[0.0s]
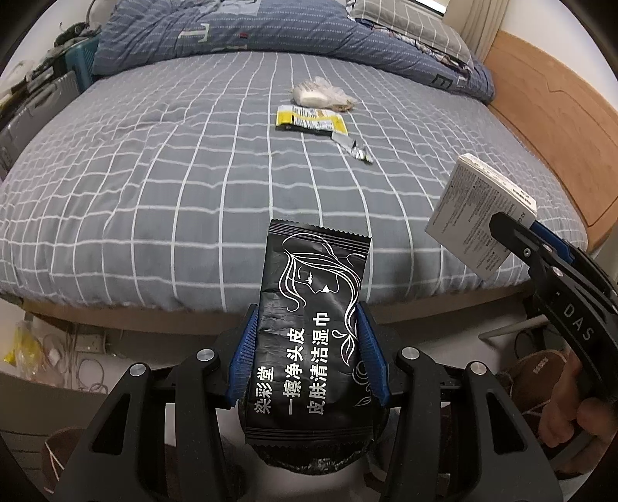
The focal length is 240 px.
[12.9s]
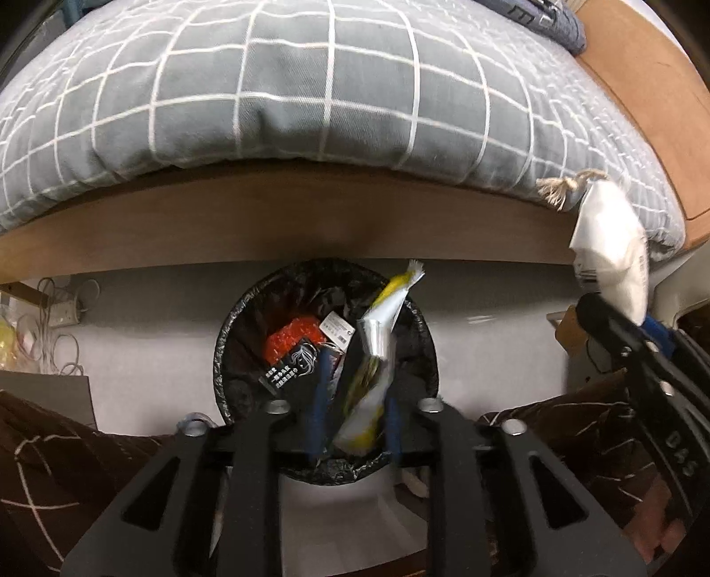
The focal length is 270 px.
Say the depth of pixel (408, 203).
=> 232 millimetres
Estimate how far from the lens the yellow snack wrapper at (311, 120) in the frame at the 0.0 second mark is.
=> 332 millimetres
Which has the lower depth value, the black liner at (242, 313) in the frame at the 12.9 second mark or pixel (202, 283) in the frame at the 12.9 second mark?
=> the black liner at (242, 313) in the frame at the 12.9 second mark
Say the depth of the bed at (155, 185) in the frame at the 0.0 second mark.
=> 212 millimetres
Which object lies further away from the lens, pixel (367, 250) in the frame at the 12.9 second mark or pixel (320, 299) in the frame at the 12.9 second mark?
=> pixel (320, 299) in the frame at the 12.9 second mark
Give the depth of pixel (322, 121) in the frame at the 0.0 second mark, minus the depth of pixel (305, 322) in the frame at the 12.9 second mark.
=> -113 millimetres
